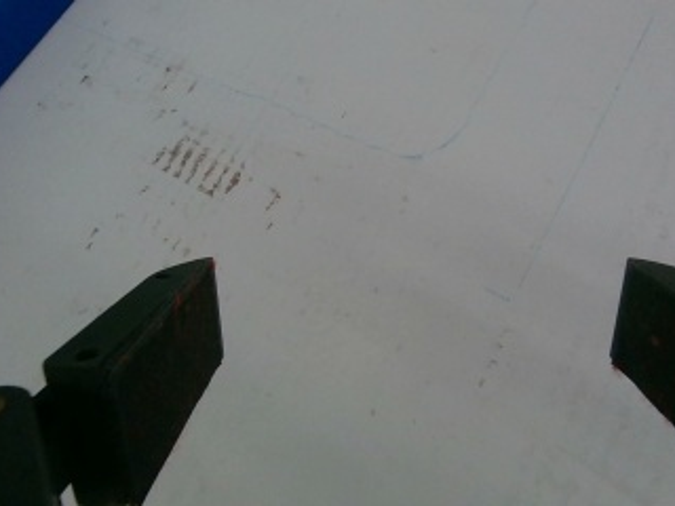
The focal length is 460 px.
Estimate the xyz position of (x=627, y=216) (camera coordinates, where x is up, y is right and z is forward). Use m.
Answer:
(0.022, 0.171, 0.258)

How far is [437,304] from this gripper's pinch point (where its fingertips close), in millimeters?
168

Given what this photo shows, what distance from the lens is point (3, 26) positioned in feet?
1.338

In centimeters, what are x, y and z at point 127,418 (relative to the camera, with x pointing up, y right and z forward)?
(-2.3, -2.9, 6.5)

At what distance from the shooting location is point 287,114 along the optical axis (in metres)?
0.352

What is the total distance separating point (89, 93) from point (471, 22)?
0.326 meters

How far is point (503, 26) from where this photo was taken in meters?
0.327

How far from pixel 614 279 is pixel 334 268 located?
0.548 feet

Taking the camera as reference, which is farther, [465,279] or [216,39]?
[216,39]

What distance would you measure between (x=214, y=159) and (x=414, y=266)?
0.582 ft

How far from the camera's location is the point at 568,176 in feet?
0.905

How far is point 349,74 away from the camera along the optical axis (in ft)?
1.150

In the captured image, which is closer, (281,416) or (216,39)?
(281,416)

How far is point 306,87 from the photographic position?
0.357m

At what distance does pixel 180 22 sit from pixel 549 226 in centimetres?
36.1

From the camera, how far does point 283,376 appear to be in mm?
284

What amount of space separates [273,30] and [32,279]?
271 millimetres

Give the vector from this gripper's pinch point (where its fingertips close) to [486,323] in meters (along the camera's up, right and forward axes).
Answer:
(-0.035, 0.069, 0.149)

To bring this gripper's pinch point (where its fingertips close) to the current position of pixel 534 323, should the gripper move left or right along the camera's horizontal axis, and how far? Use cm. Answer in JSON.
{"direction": "right", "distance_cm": 9.5}

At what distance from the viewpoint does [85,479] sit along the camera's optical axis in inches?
2.64

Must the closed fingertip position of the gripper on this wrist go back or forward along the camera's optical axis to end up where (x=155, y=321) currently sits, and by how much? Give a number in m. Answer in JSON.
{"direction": "back", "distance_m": 0.038}

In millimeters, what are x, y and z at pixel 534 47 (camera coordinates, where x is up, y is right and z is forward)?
(146, 140, 314)

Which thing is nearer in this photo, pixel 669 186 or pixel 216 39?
pixel 669 186

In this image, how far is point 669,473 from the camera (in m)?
0.212

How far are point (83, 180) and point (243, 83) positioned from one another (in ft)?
0.493
